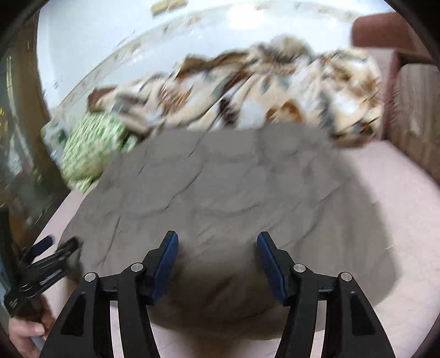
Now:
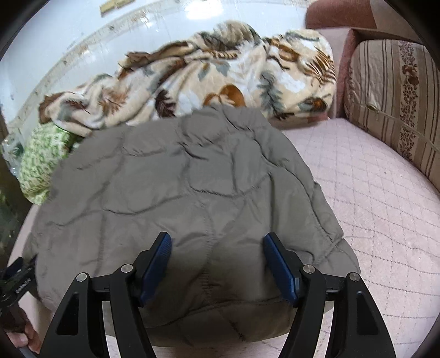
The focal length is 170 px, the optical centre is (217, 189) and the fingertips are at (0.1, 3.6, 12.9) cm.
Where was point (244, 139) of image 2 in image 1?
[316, 157]
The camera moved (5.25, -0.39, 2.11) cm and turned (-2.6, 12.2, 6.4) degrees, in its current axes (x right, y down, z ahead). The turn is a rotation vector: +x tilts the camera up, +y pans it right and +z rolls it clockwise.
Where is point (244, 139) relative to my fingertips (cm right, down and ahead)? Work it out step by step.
Match in image 1: (316, 157)
Lens distortion: too large to triangulate
Depth by eye ≈ 20.8 cm
Right of the camera ≈ 3.4 cm
Down from the camera ≈ -6.4 cm
From the fingertips = (right, down, depth) - fingertips = (3.4, -6.4, 20.8) - (0.1, 3.6, 12.9) = (3.3, -10.0, 7.9) cm
If I closed now, would that point be between the fingertips? no
